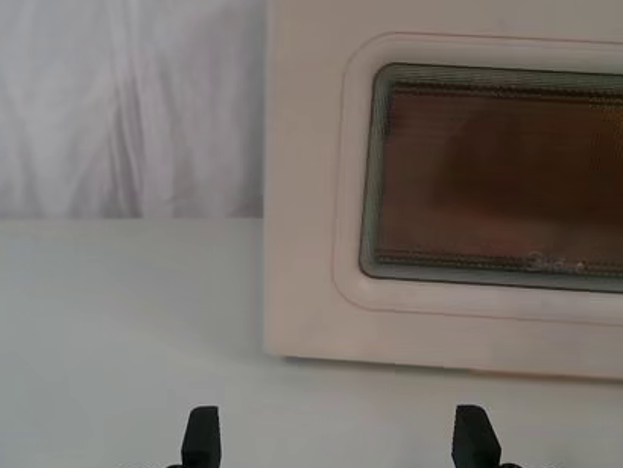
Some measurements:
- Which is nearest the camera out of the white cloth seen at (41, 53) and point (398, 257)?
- Point (398, 257) is closest.
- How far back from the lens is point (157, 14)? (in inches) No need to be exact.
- The depth is 24 inches.
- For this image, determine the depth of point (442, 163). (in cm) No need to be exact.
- Its depth is about 33 centimeters.
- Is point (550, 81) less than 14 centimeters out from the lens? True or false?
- false
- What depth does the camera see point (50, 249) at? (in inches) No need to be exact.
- 21 inches from the camera.
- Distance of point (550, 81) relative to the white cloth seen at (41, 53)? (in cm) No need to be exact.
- I get 51 centimeters.
